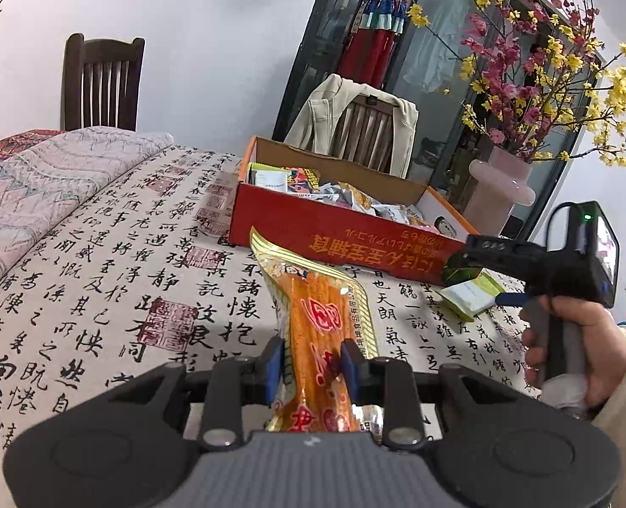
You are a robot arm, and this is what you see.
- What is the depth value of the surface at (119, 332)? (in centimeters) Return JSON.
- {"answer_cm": 18.9}
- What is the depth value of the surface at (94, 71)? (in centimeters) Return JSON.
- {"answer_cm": 61.8}
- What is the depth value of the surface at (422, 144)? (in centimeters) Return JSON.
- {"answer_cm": 214.6}
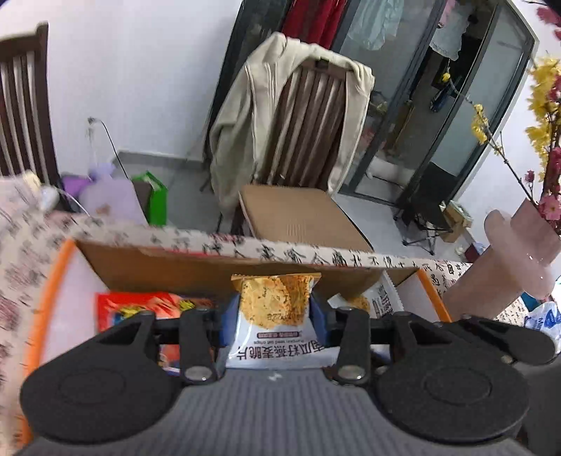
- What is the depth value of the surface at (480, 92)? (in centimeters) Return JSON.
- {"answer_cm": 143.0}
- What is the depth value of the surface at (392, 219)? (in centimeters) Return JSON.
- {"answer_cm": 201.4}
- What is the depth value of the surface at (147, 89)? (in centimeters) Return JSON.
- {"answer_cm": 116.3}
